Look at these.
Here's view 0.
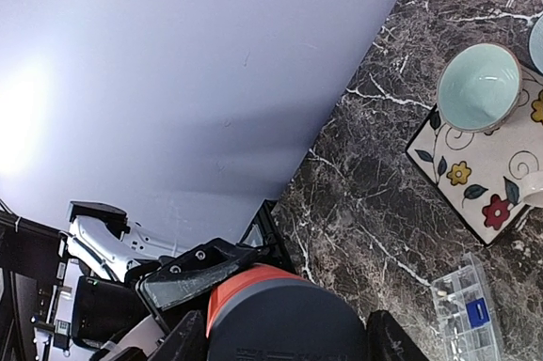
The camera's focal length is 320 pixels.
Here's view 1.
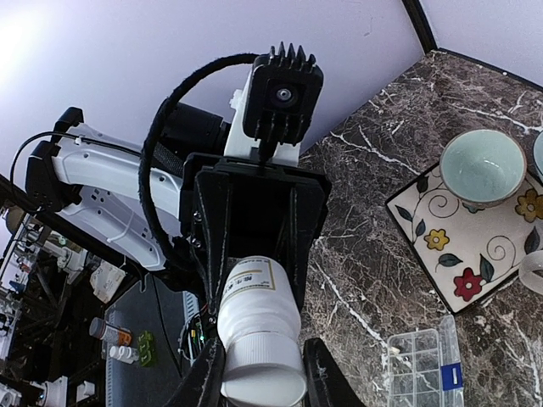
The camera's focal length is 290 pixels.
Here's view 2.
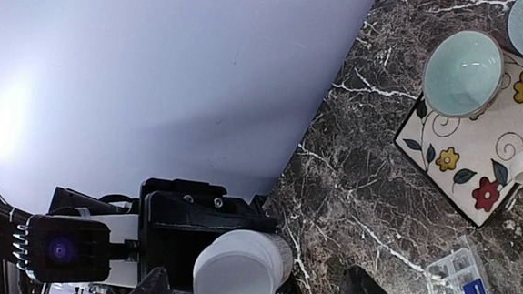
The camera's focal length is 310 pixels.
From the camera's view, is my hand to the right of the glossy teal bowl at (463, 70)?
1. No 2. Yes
1. No
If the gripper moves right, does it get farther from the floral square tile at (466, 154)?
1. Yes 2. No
2. No
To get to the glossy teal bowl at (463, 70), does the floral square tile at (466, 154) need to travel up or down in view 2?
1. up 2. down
1. up
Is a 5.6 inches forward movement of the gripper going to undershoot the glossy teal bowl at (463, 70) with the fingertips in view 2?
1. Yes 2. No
1. Yes
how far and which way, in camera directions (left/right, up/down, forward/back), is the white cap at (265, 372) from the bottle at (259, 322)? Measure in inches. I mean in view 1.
right 0.1 inches / down 0.4 inches / back 0.6 inches
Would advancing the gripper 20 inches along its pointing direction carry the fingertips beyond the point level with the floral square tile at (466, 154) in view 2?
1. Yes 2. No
1. Yes
